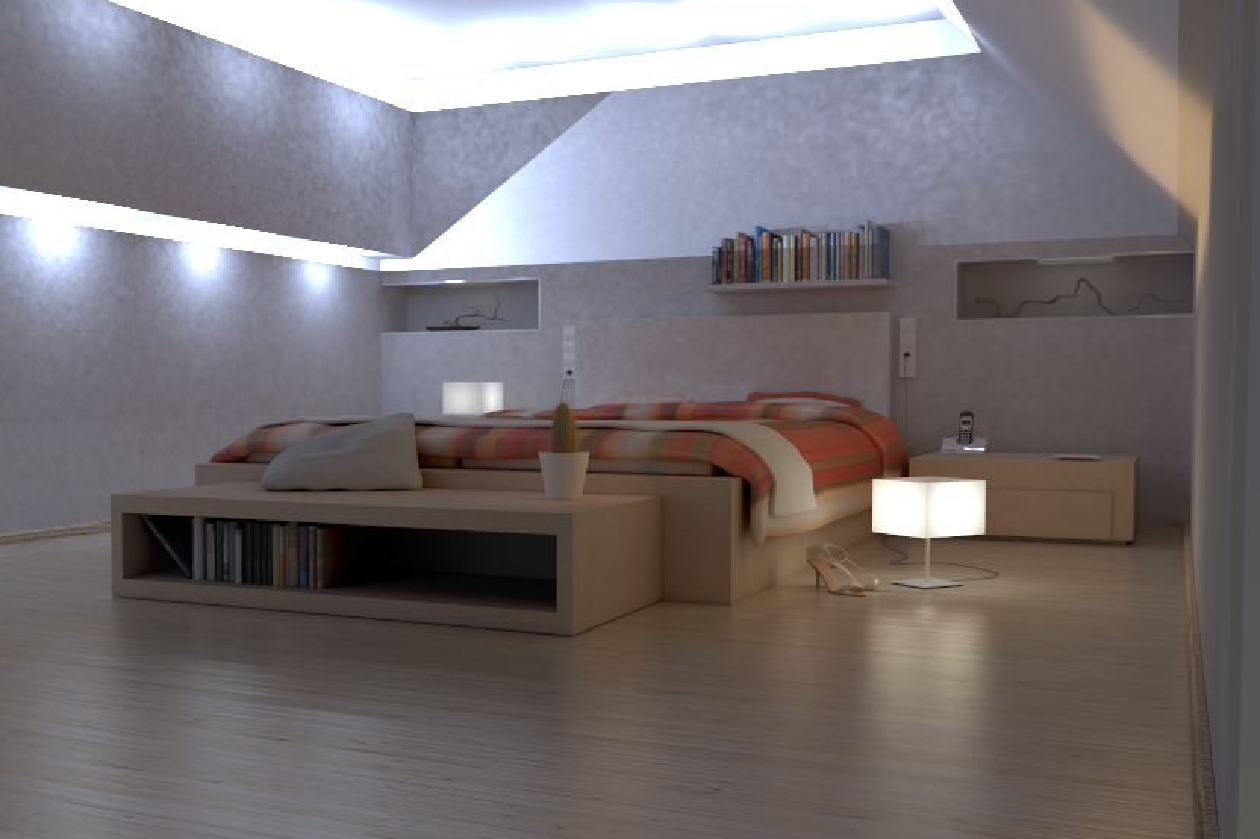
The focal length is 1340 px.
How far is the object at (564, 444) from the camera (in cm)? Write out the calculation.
Opposite edges: (562, 401), (562, 500)
Physical size ≈ 28.0 cm
Apparent size = 500 - 401 = 99 px
Distance = focal length × physical size / apparent size = 1340 × 28.0 / 99 = 379.0 cm
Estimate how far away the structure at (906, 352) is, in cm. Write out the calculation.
Opposite edges: (907, 317), (906, 379)
Physical size ≈ 29.9 cm
Apparent size = √((907 - 906)² + (379 - 317)²) = 62 px
Distance = focal length × physical size / apparent size = 1340 × 29.9 / 62 = 646.2 cm
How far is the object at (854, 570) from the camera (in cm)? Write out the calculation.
Opposite edges: (823, 544), (879, 590)
Physical size ≈ 22.6 cm
Apparent size = √((879 - 823)² + (590 - 544)²) = 72 px
Distance = focal length × physical size / apparent size = 1340 × 22.6 / 72 = 420.6 cm
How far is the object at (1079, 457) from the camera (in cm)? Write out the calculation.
Opposite edges: (1052, 457), (1101, 457)
Physical size ≈ 20.0 cm
Apparent size = 1101 - 1052 = 49 px
Distance = focal length × physical size / apparent size = 1340 × 20.0 / 49 = 546.9 cm
